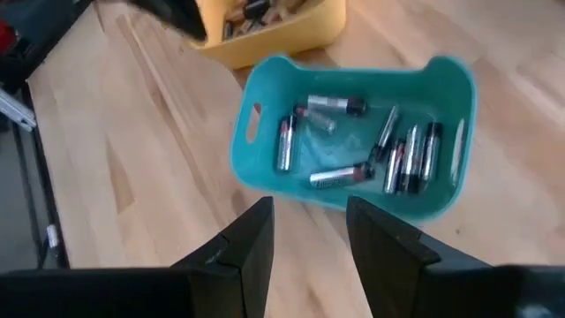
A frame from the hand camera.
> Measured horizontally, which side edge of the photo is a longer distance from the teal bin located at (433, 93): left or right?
left
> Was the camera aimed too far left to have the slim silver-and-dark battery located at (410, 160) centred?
yes
